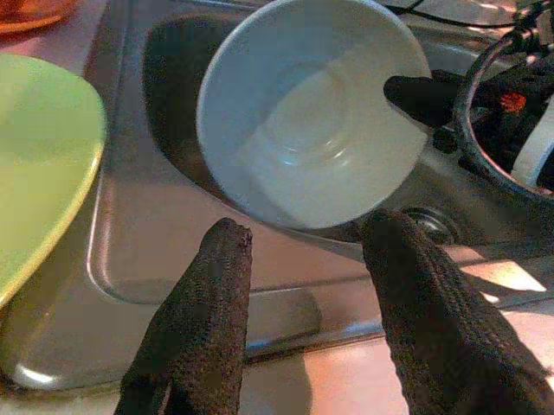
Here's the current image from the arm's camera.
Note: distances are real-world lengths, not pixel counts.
spatial distance the spot at pixel (443, 392) to the spot at pixel (335, 72) ... 21.5 centimetres.
the spot at pixel (199, 209) distance from lens ... 15.1 centimetres.
the spot at pixel (299, 58) vs the spot at pixel (125, 29) farther ... The spot at pixel (125, 29).
